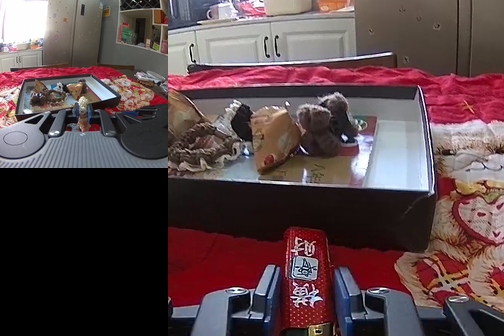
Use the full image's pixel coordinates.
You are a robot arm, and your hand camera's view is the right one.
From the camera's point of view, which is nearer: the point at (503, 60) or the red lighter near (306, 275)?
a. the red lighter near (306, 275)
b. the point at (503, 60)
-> a. the red lighter near (306, 275)
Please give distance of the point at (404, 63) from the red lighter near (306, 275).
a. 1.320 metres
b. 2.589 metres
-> a. 1.320 metres
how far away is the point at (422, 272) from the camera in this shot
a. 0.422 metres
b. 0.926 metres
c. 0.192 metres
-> c. 0.192 metres
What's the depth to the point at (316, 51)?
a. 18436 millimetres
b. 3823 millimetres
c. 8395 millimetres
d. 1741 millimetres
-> d. 1741 millimetres
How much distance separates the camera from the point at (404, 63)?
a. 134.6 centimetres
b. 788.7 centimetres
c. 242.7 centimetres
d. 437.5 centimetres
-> a. 134.6 centimetres
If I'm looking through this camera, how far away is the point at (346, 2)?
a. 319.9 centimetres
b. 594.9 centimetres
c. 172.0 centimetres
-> c. 172.0 centimetres
